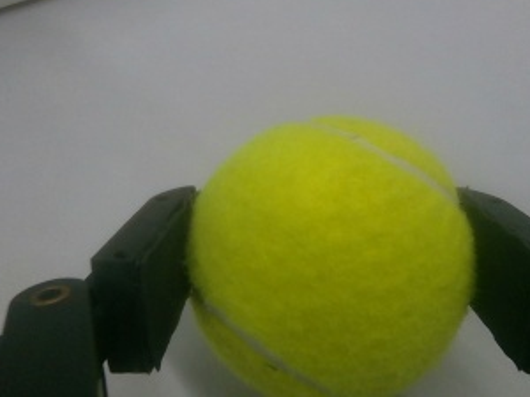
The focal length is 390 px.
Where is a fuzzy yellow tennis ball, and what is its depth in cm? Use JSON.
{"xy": [329, 244], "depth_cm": 6.6}
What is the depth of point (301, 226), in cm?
6.7
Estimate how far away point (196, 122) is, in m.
0.17
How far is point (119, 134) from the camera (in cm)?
16.4
